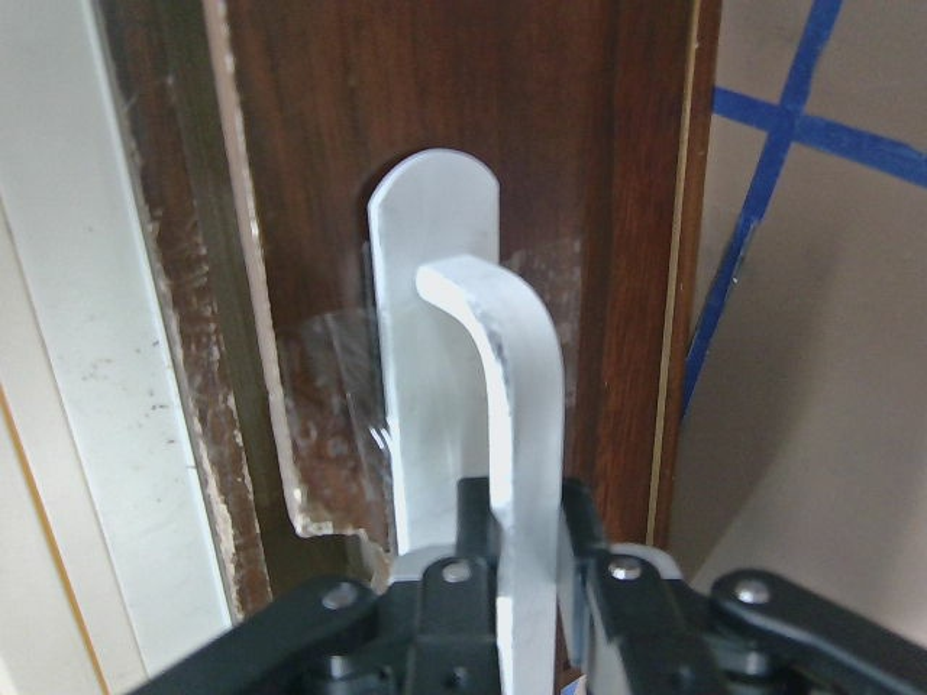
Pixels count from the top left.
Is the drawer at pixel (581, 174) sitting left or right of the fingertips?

To line up with the drawer at pixel (581, 174), the gripper must shift right.

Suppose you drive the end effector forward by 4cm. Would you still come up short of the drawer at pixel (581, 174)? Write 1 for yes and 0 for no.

1

